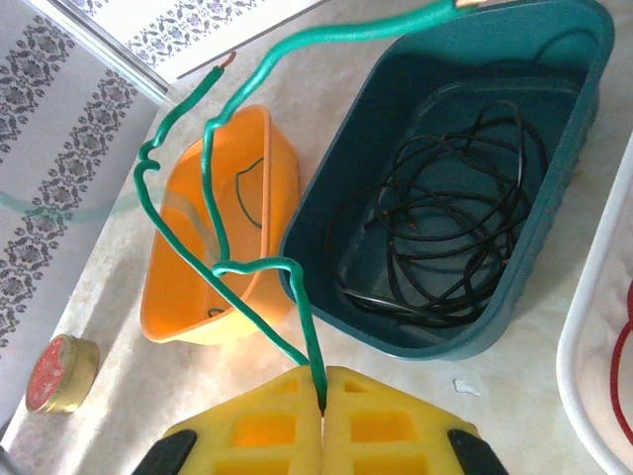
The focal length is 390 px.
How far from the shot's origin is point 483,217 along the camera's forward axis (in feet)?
0.843

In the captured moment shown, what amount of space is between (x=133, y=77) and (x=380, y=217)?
0.743 m

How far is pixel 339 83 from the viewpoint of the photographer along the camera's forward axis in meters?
0.450

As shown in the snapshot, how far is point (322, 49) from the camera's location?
50.4cm

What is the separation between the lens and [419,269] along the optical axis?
285 millimetres

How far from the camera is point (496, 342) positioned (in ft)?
0.780

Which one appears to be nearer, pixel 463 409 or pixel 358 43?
pixel 463 409

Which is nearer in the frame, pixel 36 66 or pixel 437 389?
pixel 437 389

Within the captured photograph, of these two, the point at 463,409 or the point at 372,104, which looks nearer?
the point at 463,409

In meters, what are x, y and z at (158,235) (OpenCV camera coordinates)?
(-0.170, -0.007, 0.418)

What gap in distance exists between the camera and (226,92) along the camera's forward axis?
63.1 centimetres

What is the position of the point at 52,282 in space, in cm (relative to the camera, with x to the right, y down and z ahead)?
(-47.6, 7.4, 69.5)

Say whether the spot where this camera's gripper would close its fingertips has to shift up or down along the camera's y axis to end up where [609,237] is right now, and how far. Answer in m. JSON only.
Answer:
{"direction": "up", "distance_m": 0.037}

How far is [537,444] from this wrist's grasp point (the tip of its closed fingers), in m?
0.176

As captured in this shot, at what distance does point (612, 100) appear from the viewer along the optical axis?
25.6 cm

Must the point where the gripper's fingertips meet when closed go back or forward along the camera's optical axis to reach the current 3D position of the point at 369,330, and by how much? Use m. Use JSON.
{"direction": "forward", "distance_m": 0.171}

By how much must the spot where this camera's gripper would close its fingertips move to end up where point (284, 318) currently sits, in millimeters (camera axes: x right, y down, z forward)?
(-29, 32, 251)

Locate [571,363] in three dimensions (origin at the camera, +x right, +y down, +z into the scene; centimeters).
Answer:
(10.4, 5.0, 15.7)

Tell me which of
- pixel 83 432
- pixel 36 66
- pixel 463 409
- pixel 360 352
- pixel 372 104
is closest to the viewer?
pixel 463 409

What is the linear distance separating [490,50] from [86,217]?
73.5 cm

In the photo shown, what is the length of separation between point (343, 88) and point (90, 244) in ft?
1.921

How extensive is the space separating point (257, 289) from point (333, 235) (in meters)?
0.075

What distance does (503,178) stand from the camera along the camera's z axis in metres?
0.260

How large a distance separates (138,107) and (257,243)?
0.602m

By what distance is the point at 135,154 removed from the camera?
0.817 m

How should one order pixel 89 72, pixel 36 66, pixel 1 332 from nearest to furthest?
pixel 1 332
pixel 36 66
pixel 89 72

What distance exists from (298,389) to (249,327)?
0.866 feet
